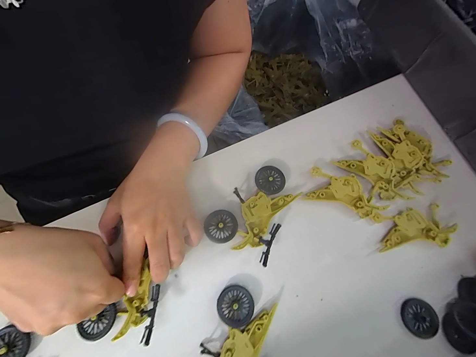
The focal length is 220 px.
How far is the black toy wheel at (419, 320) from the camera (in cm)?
23.6
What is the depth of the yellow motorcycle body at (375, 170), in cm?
28.2
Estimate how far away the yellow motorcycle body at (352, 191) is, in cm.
27.4
